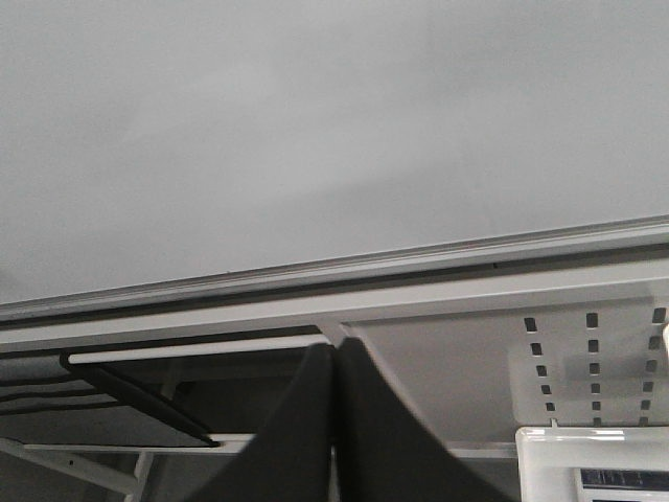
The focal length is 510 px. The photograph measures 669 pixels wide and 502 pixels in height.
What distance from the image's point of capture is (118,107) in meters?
0.243

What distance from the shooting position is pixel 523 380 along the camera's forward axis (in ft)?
1.478

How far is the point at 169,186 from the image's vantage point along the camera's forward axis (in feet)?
0.933

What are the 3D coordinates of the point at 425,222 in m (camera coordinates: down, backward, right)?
(-0.010, -0.284, 0.048)

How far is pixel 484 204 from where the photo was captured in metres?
0.267

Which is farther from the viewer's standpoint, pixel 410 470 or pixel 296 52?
pixel 296 52

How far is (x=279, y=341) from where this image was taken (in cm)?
43.7

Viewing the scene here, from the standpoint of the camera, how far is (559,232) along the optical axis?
27.4 centimetres

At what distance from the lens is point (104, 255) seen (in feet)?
1.139

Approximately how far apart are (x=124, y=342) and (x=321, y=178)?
0.286 m

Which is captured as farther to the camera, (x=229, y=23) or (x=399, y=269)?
(x=399, y=269)

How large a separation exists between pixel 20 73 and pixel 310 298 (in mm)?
223

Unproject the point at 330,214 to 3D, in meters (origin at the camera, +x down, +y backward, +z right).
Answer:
(-0.014, -0.288, -0.005)

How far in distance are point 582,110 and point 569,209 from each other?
0.062m

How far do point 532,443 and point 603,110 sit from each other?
16.42 inches

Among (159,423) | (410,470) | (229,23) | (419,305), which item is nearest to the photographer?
(410,470)

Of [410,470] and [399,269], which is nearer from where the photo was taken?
[410,470]

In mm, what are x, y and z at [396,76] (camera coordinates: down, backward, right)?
(-68, -214, 24)

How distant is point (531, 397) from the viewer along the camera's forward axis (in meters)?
0.480

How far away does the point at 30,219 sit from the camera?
1.061ft

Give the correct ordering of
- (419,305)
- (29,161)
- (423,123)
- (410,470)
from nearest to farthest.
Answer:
(410,470) → (423,123) → (29,161) → (419,305)

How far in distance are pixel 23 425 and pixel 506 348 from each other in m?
0.703

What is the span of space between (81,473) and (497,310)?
104.7 cm
